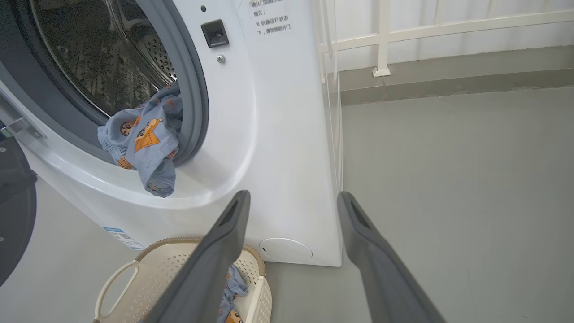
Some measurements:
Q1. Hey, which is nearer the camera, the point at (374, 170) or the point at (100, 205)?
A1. point at (100, 205)

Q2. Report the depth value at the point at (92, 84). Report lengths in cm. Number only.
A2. 39.7

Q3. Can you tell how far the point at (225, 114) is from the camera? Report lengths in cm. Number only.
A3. 26.3

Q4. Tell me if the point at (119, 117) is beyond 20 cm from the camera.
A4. Yes.

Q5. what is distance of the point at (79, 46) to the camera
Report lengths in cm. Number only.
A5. 38.2

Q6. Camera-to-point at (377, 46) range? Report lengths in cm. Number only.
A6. 85.7

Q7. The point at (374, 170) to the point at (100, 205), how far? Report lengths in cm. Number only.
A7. 67.2

